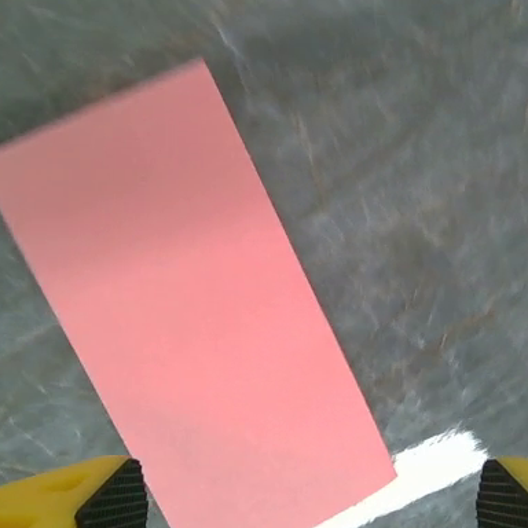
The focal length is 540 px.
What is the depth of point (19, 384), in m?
0.21
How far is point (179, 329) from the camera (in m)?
0.22
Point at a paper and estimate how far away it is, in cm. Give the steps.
Pixel: (138, 211)
Opposite edges: (88, 373), (299, 263)
Span in the image = √((299 − 88)² + (373 − 263)²) = 238 px
Actual span ≈ 9.7 cm
Depth = focal length × actual span ÷ span in the image = 540 × 9.7 ÷ 238 = 22.0 cm
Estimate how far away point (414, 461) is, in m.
0.24
